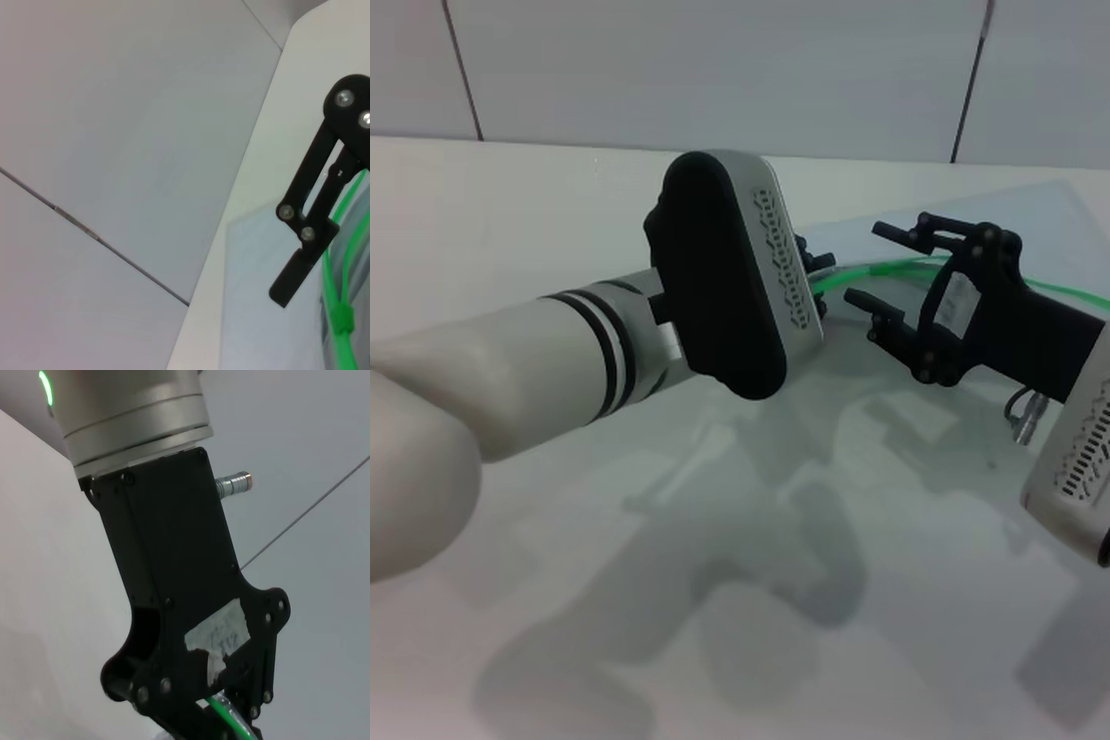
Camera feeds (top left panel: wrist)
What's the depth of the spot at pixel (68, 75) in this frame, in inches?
16.2 inches
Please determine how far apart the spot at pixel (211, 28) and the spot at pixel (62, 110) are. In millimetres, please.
250 millimetres
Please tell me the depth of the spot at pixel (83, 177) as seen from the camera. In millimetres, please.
408 millimetres
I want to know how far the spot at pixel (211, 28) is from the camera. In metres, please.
0.570 metres
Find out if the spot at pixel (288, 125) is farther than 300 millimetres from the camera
yes
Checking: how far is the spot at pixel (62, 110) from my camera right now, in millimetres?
402 millimetres
